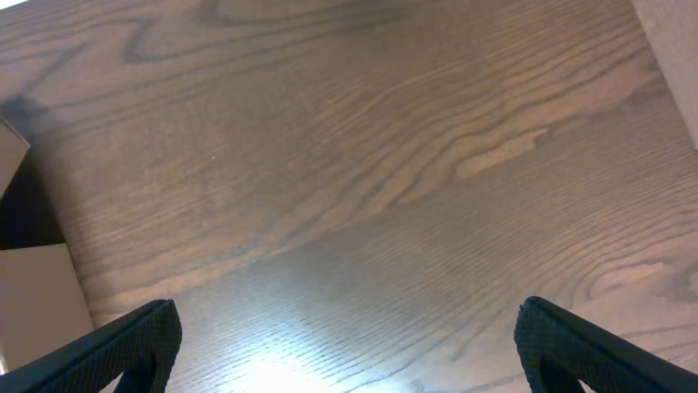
Operator: How far apart, point to point, are the surface at <236, 230> and the surface at <618, 330>?
Robot: 437 millimetres.
Operator: From where this photo was taken, how far away is the surface at <236, 230>?
Robot: 375 millimetres.
Operator: I need to know: is the surface at <562, 211> over 900 millimetres from the camera?
Robot: Nope.
Operator: Is the surface at <437, 114> less than 700 millimetres out from the lens?
Robot: Yep.
Operator: how far away is the surface at <540, 133> from the camera in this shot
Robot: 396 millimetres.
